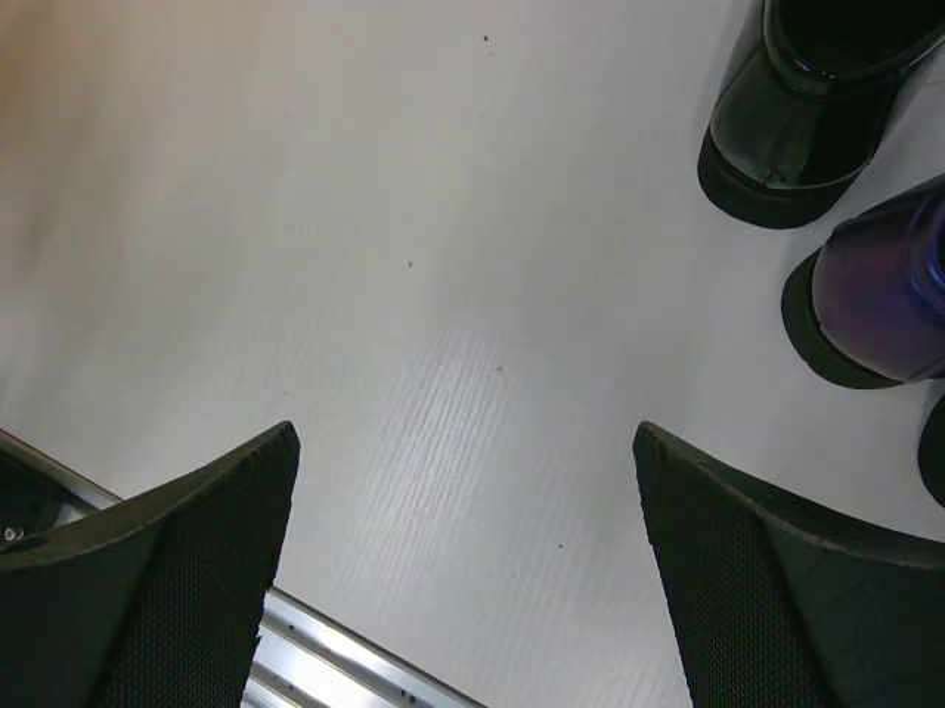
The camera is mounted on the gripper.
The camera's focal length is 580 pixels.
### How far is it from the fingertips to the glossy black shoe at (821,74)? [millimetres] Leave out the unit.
181

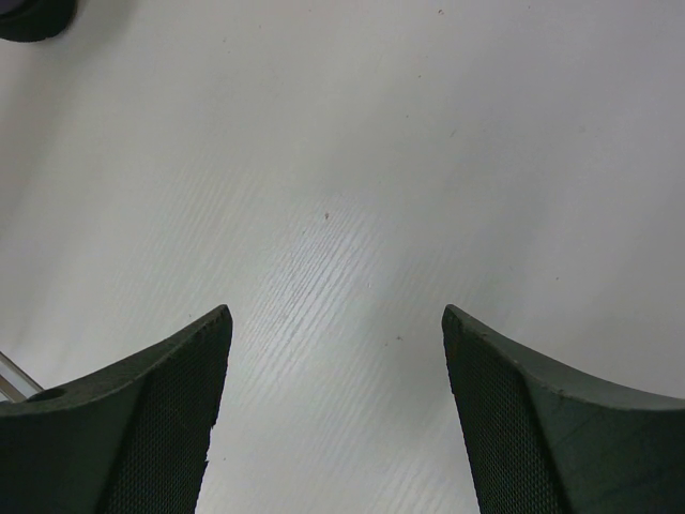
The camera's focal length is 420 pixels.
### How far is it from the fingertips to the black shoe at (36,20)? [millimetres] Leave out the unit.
325

